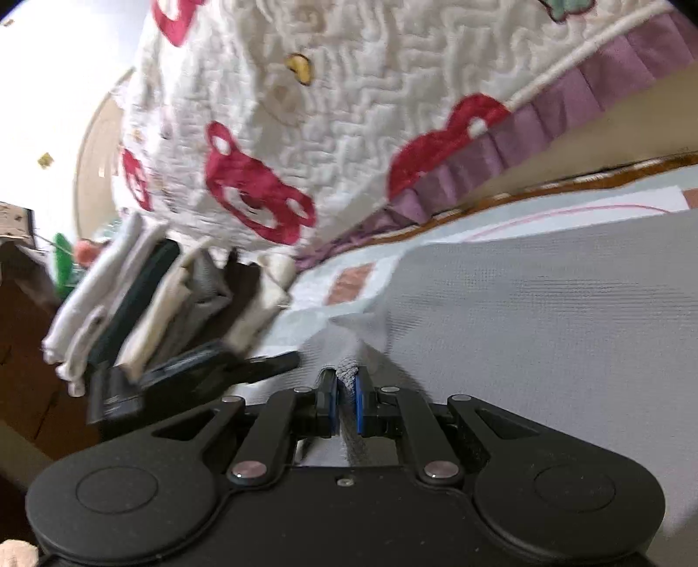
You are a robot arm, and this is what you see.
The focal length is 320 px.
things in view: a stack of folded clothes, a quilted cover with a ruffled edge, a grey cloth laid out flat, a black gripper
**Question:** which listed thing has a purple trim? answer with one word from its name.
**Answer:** cover

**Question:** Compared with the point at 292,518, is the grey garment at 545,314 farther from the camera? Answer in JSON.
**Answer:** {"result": true}

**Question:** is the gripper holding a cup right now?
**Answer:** no, there's no cup in it

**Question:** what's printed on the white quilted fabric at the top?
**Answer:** red bear-like shapes

